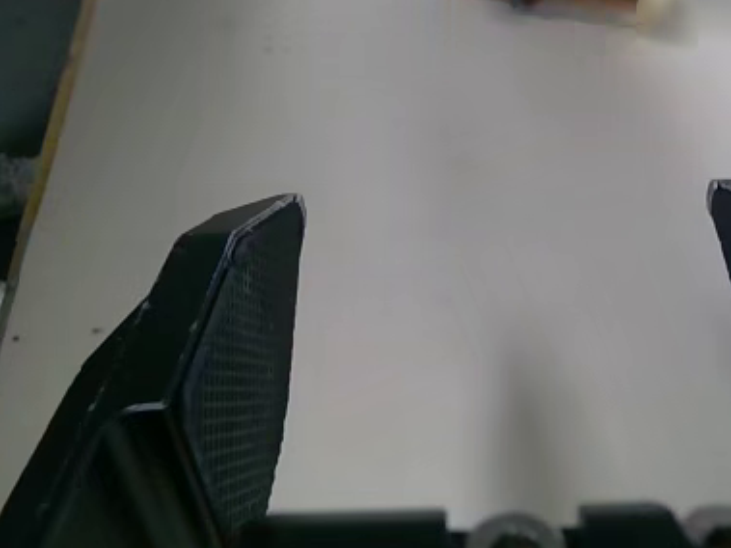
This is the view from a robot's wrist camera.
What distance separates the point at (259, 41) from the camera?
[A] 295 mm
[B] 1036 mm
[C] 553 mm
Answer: A
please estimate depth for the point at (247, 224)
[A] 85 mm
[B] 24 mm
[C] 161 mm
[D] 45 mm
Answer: A
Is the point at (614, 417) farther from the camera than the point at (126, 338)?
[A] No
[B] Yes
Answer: B
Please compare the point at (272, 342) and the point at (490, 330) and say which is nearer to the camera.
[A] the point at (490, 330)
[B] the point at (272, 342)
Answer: B
